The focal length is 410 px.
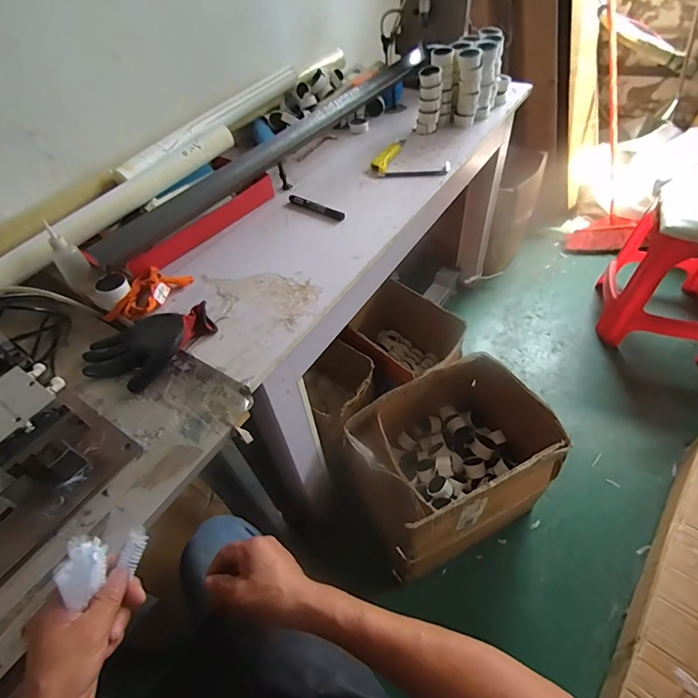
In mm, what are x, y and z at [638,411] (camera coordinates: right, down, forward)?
(964, 207, 1379)

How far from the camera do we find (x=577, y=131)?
7.026ft

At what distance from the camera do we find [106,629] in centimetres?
38.6

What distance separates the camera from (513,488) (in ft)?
2.917

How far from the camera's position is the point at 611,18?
1.950 metres

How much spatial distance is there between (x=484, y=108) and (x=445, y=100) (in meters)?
0.111

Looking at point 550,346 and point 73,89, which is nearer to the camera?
point 73,89

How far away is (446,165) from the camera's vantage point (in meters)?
0.970

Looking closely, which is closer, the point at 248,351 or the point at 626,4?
the point at 248,351

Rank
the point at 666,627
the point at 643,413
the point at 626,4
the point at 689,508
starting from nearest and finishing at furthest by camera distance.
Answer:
the point at 666,627
the point at 689,508
the point at 643,413
the point at 626,4

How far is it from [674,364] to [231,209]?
5.150 feet

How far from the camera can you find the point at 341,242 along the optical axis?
810mm

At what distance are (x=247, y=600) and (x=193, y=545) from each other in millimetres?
218

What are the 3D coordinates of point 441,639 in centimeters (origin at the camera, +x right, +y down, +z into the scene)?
(8.6, 27.1, 38.9)

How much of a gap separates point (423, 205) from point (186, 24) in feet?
2.842

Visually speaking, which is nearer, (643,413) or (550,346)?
(643,413)

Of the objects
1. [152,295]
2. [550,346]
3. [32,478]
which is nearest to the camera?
[32,478]

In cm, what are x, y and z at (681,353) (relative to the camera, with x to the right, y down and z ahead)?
(117.2, 1.7, 145.8)

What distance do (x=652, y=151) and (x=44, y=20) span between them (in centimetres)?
242.7

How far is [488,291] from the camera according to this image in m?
1.779

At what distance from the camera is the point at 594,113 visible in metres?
2.113

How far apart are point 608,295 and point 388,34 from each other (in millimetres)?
1200

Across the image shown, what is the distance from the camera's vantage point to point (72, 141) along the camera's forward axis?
0.920 metres
